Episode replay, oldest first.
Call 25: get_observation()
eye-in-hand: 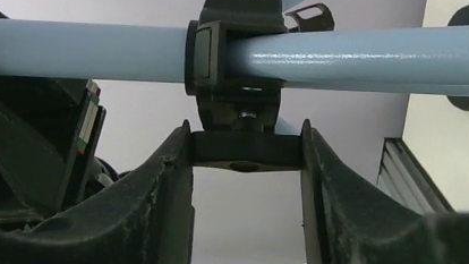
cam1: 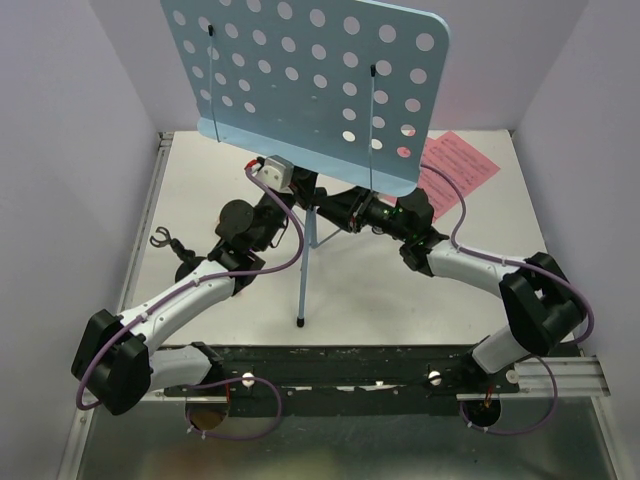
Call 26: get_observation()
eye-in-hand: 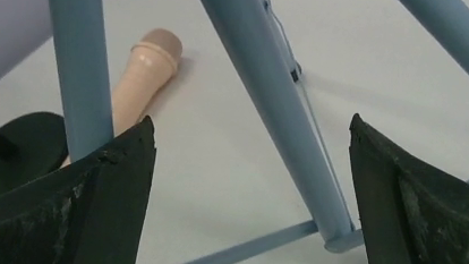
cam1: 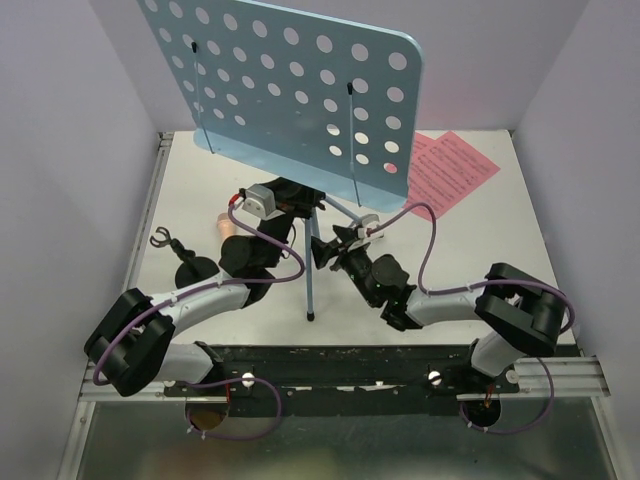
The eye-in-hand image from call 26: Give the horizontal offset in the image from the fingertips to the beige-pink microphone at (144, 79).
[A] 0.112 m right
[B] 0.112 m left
B
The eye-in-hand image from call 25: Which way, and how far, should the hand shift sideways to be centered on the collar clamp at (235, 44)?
0.004 m left.
